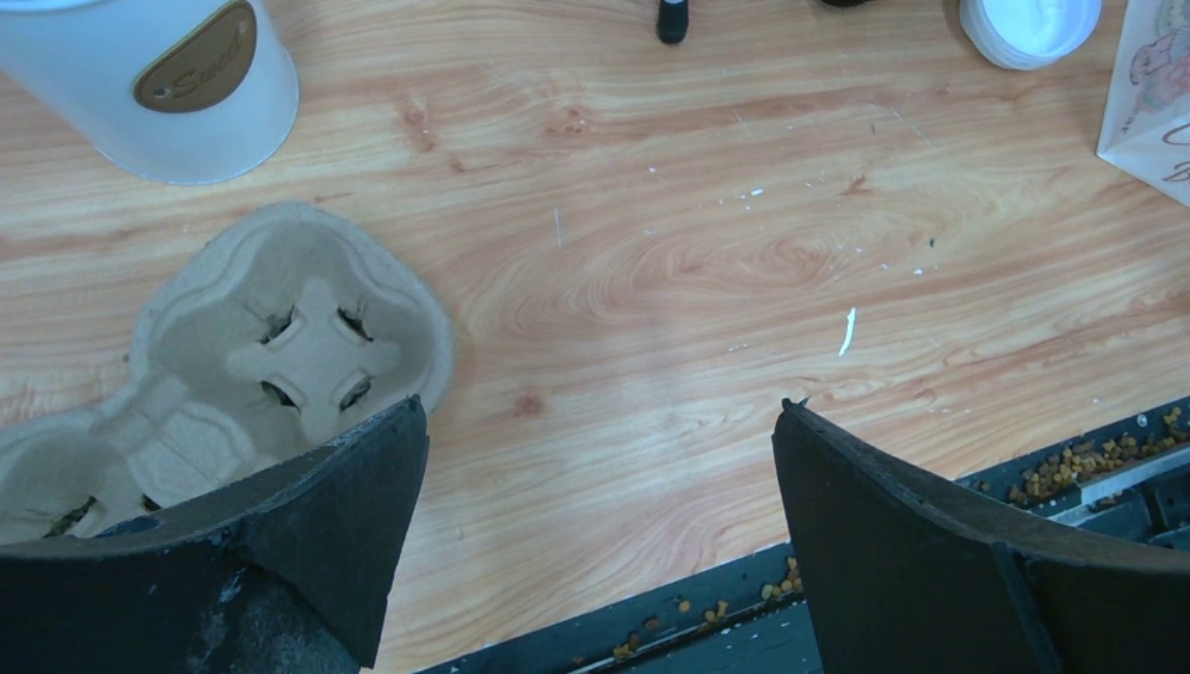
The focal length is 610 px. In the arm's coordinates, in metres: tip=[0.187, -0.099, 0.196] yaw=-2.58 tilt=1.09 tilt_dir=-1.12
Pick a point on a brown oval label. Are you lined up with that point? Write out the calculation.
Brown oval label: at (191, 77)
Spot straight below the gripper: (526, 436)
Offset right in the picture ≈ -0.148 m
Offset up in the picture ≈ 0.136 m
Picture right, in the arm's axes = (cos(yaw), sin(yaw)) = (cos(-2.58), sin(-2.58)) = (-0.846, -0.533)
Picture up, in the arm's axes = (-sin(yaw), cos(yaw)) = (0.533, -0.846)
Move = offset right × picture right + offset up × picture up = -0.148 × (-0.846, -0.533) + 0.136 × (0.533, -0.846) = (0.198, -0.036) m
New position = tip + move = (0.187, -0.099) + (0.198, -0.036) = (0.385, -0.135) m
Distance to move = √(0.198² + (-0.036)²) = 0.201 m
Lined up (within 0.02 m)? 0.201 ≥ 0.02, so no
